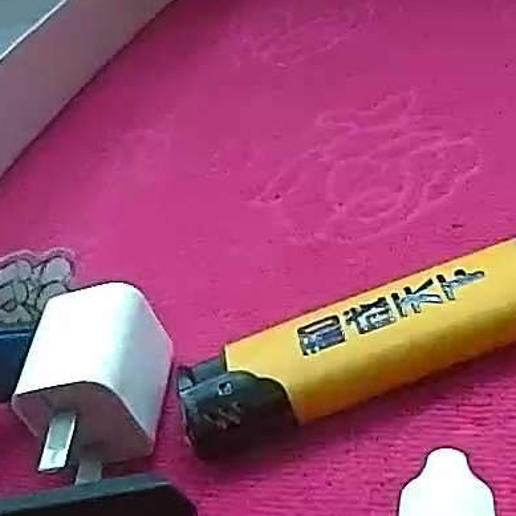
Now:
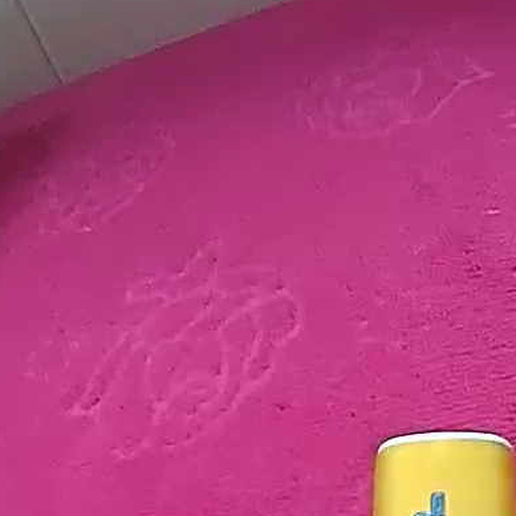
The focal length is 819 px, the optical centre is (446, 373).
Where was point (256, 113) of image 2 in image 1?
[453, 0]
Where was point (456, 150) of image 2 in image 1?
out of view
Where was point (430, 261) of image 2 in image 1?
out of view
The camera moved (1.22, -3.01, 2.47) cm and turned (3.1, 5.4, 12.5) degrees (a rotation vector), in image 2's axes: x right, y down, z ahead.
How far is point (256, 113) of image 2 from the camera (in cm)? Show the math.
In image 1: (453, 0)
Lens distortion: too large to triangulate
Depth ≈ 26.6 cm
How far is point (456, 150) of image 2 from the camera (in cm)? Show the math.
In image 1: out of view, so can't triangulate
Depth ≈ 21.8 cm
